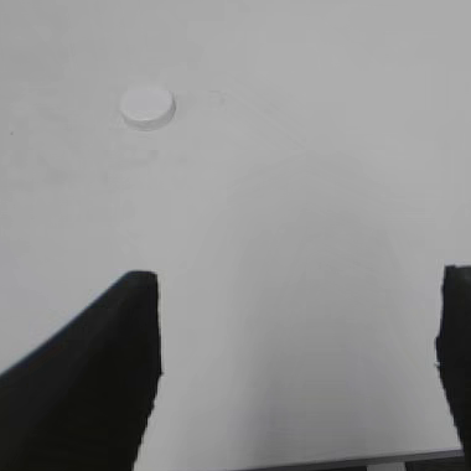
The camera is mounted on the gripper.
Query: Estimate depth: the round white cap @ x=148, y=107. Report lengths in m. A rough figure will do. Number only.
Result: 0.44
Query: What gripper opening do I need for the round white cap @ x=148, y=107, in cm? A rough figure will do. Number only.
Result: 4
